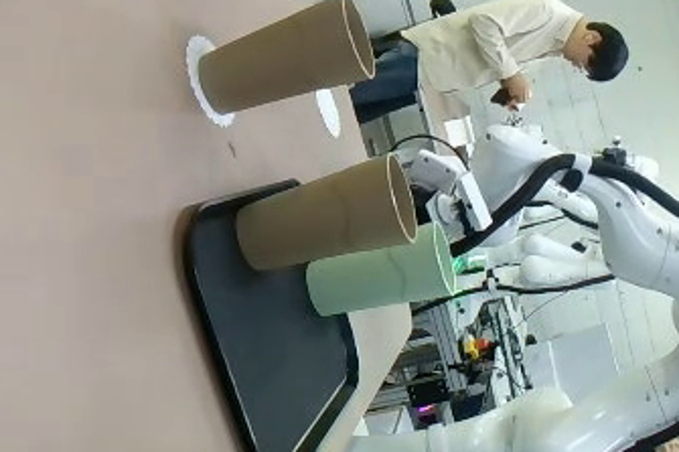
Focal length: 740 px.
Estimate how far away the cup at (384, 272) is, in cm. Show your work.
Real size ~ 16.4 cm
Edges: (309, 291), (450, 256)
Apparent size = sqrt((450 - 309)**2 + (291 - 256)**2) = 145 px
Distance from the camera = focal length * real size / apparent size = 740 * 16.4 / 145 = 83.7 cm
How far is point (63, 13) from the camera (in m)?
0.459
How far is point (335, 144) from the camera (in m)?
1.078
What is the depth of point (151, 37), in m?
0.583
